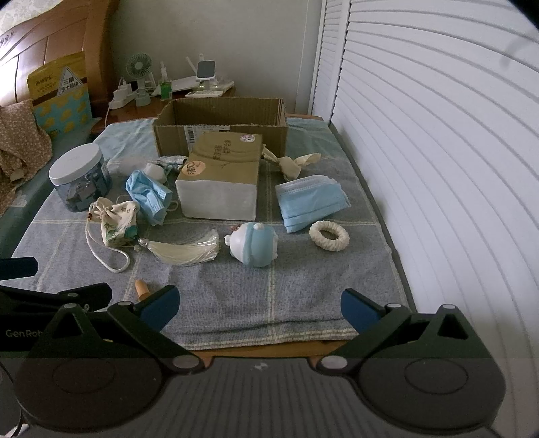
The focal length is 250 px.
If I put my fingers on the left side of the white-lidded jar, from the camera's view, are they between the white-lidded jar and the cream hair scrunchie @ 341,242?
no
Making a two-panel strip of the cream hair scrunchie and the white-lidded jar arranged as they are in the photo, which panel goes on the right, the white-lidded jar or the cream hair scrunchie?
the cream hair scrunchie
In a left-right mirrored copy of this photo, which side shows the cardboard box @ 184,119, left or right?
right
